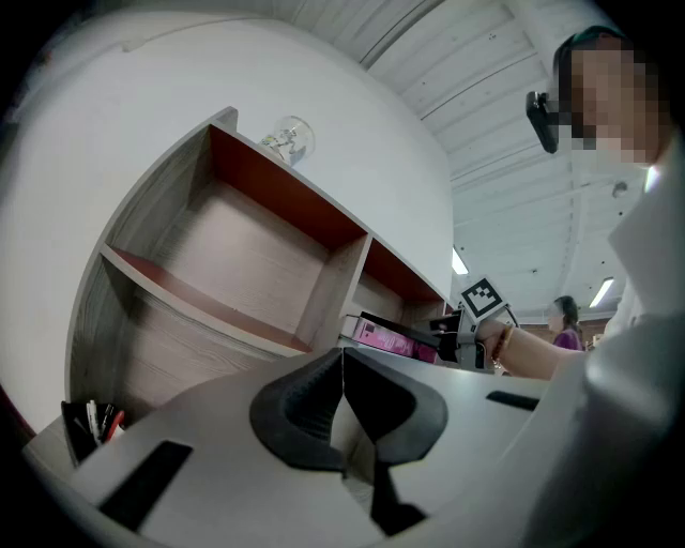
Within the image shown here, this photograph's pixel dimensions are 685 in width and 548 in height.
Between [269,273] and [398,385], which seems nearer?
[398,385]

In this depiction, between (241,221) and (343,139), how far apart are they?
16.90 inches

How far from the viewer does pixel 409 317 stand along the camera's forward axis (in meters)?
0.46

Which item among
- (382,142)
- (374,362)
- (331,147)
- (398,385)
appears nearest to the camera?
(398,385)

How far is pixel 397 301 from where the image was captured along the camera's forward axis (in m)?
0.48

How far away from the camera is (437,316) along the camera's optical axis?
1.282 feet

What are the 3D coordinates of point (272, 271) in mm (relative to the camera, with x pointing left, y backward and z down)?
(131, -295, -1)

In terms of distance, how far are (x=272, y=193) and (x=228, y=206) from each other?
97 mm

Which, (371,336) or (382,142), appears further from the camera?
(382,142)

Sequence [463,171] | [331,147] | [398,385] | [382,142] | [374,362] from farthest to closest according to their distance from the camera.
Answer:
1. [463,171]
2. [382,142]
3. [331,147]
4. [374,362]
5. [398,385]

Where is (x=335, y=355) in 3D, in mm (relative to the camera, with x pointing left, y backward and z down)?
(3, -96, 54)

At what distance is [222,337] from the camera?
0.23 metres

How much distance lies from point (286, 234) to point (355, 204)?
0.734 feet

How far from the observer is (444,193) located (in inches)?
35.11

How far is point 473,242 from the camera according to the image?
6.867 feet

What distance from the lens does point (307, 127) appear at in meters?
0.23

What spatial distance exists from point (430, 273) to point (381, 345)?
52.5 centimetres

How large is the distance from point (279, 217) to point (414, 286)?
0.36 metres

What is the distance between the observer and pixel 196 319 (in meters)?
0.12

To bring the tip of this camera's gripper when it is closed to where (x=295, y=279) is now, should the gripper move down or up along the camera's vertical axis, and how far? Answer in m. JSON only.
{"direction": "up", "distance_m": 0.037}

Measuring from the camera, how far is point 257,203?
0.29 meters

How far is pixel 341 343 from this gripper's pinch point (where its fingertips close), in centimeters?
10.0

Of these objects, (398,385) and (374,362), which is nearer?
(398,385)

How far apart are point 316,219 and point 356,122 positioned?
0.56m

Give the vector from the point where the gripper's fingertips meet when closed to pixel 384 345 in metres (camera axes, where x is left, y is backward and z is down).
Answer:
(-0.055, -0.105, 0.052)

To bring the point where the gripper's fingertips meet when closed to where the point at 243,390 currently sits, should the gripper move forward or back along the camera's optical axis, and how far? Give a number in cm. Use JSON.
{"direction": "back", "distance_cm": 5.4}

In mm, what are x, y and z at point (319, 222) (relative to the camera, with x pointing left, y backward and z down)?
(39, -285, -91)
